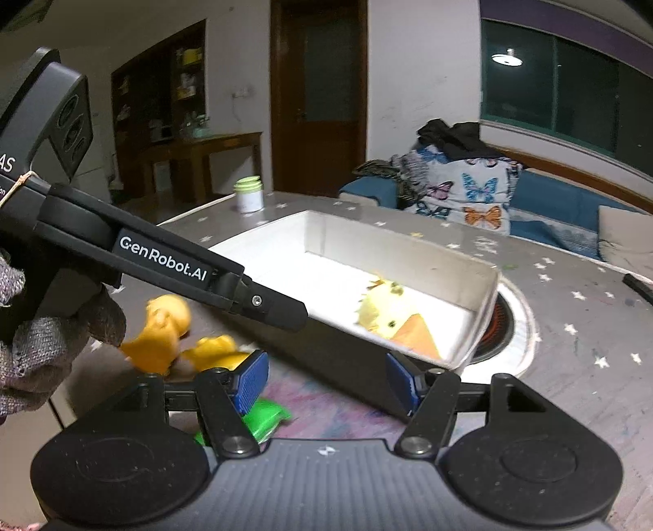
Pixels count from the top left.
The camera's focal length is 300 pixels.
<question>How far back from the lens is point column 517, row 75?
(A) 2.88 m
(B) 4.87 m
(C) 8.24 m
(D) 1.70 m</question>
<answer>D</answer>
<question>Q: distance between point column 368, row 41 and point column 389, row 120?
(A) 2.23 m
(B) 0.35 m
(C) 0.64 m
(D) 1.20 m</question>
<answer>C</answer>
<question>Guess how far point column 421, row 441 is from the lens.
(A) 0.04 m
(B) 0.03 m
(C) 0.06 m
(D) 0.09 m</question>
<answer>C</answer>
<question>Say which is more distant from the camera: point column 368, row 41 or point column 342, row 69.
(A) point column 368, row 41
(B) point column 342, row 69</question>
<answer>B</answer>
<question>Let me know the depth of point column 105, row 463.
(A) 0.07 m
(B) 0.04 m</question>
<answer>B</answer>
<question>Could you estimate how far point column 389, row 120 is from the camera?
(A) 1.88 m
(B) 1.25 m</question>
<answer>A</answer>
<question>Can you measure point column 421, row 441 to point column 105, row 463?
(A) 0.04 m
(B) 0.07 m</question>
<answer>B</answer>
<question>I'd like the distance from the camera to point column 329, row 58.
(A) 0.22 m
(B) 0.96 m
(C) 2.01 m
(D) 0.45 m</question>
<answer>C</answer>
